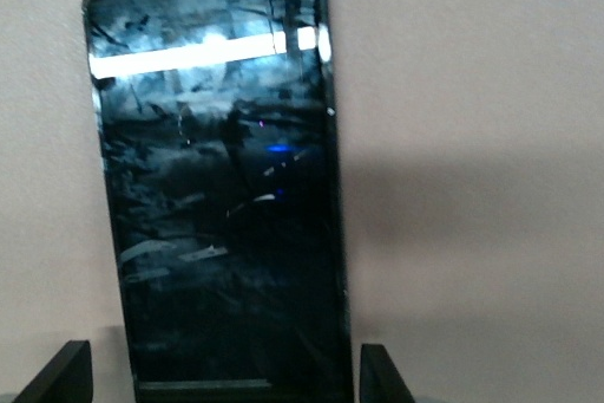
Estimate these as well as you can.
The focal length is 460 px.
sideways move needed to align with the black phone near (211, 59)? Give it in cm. It comes to 0.3 cm left.
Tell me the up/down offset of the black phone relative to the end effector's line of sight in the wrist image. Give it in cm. Moving 9.9 cm up aligns it.
